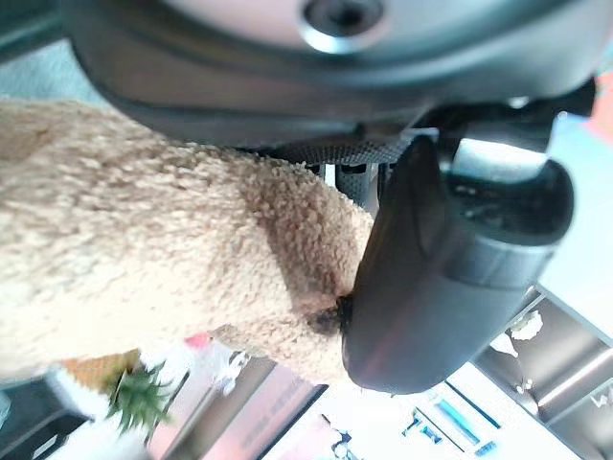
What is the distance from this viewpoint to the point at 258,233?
0.086 metres

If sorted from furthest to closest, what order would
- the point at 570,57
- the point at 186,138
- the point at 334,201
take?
the point at 334,201, the point at 186,138, the point at 570,57

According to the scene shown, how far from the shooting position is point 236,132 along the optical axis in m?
0.063

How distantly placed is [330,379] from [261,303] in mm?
44

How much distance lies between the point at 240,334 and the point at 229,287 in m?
0.020

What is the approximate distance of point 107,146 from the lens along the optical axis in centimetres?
8.5

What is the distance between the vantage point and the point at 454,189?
0.055m

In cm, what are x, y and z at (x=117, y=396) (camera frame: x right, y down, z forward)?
(-27.3, 20.6, 39.0)

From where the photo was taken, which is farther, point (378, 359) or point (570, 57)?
point (378, 359)

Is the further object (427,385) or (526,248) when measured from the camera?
(427,385)

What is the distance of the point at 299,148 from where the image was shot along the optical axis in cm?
7.2

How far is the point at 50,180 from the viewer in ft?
0.249

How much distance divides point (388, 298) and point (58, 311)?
83 mm

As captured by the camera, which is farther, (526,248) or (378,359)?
(378,359)

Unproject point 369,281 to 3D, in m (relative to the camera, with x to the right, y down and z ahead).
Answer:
(0.012, 0.010, 0.075)

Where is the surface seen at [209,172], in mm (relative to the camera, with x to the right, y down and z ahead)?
(-32, -20, 84)

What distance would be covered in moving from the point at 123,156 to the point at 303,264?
61 mm

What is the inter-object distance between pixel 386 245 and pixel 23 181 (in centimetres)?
9.3

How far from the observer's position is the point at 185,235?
0.273 feet

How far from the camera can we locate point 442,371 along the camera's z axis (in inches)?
3.09

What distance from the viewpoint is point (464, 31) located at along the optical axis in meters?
0.041

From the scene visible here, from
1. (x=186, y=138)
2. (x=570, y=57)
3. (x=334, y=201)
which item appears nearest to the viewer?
(x=570, y=57)

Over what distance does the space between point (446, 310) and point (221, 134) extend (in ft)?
0.200
